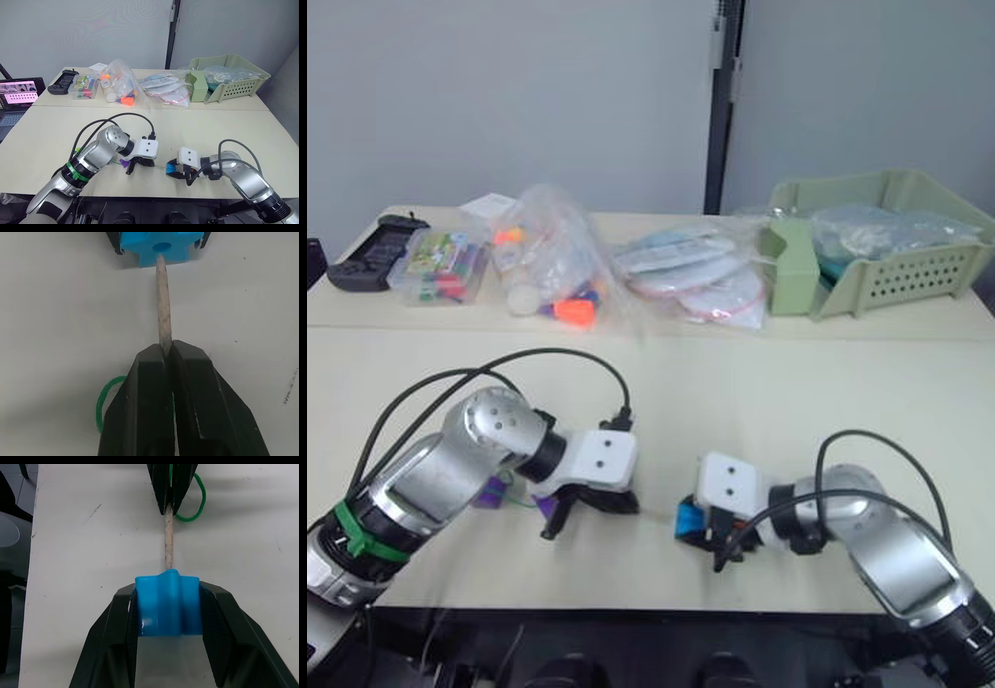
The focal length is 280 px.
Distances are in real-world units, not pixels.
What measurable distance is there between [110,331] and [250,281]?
6.5 cm

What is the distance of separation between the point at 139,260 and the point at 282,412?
0.085 m

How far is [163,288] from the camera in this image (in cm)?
11.7

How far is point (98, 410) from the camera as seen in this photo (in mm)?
109

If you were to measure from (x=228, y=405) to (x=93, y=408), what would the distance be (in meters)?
0.058

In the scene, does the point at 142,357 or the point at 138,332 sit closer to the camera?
the point at 142,357

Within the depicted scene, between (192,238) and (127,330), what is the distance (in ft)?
0.153

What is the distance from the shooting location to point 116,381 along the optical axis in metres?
0.113

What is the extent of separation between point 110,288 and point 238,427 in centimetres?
8.5

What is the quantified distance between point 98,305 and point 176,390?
6.3cm

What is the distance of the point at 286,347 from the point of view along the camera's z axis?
11.3cm

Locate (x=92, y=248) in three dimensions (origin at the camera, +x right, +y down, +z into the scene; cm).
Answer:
(-2.8, -4.6, 13.2)

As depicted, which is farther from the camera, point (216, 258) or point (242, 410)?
point (216, 258)

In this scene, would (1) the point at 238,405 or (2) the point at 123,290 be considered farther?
(2) the point at 123,290

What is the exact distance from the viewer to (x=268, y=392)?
0.361ft

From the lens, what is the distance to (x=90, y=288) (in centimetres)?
12.7

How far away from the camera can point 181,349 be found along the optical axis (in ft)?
0.283

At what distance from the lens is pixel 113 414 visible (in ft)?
0.221

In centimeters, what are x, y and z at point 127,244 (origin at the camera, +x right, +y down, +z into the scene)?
(-0.9, -4.1, 11.2)

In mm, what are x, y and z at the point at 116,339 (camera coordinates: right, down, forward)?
(-14, -2, 119)

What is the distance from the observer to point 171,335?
11.4 centimetres
